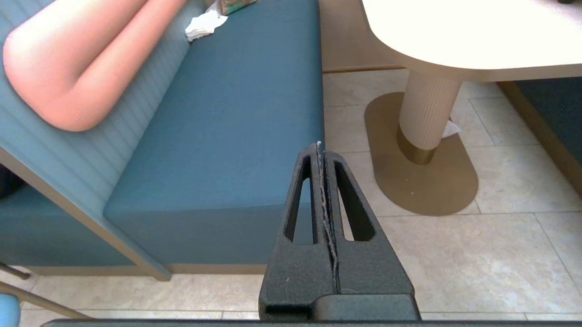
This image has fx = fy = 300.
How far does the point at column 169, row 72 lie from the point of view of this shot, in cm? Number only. 103.0
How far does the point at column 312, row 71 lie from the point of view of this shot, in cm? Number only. 94.5
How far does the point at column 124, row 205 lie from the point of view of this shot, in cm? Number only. 68.6
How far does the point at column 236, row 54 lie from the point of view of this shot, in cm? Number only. 107.8
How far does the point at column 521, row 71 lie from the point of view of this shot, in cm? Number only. 39.1
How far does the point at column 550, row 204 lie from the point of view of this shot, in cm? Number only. 105.6
